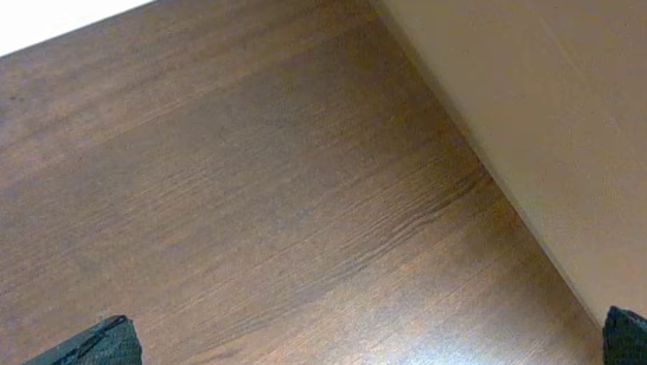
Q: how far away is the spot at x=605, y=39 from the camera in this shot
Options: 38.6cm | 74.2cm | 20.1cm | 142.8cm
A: 38.6cm
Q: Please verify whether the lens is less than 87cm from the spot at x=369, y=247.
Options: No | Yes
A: Yes
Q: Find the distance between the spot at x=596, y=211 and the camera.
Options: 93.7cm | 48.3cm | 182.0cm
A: 48.3cm
